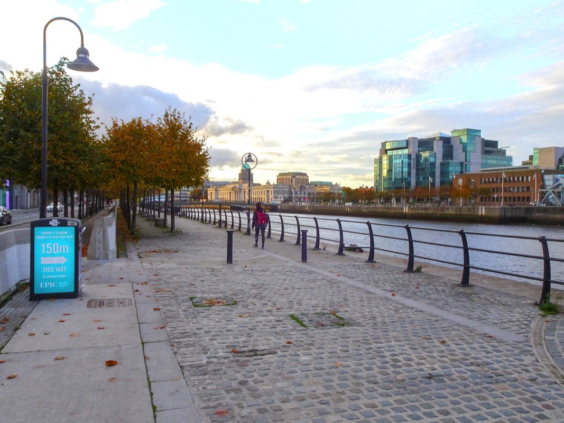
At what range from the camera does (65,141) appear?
21.5 m

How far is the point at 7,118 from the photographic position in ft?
66.8

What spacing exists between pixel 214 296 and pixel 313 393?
471cm

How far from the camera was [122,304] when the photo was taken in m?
8.01

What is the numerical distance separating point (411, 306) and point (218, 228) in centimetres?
2464

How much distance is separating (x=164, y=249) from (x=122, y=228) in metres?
15.4

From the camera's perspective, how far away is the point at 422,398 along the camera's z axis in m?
4.41

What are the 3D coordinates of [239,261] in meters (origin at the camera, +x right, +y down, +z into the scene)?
(-1.22, 1.44, 14.41)

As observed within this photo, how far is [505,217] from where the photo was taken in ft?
260

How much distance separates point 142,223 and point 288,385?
119 ft

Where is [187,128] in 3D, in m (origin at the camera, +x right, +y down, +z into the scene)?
(-5.66, -4.98, 29.95)

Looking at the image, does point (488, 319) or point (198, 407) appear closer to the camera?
point (198, 407)

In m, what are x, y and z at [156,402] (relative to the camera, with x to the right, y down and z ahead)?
(-1.06, 1.61, 4.23)

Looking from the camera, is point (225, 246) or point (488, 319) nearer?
point (488, 319)

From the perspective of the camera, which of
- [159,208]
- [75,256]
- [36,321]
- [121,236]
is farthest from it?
[159,208]

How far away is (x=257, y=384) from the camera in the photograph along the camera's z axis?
185 inches

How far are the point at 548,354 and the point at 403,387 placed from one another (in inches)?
85.1

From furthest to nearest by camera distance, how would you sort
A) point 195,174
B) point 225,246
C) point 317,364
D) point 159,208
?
point 159,208
point 195,174
point 225,246
point 317,364

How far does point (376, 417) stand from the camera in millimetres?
3997

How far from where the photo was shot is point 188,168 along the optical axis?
27952 mm

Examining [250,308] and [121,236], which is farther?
[121,236]

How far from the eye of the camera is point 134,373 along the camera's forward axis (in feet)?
16.0

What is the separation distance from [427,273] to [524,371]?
731 centimetres
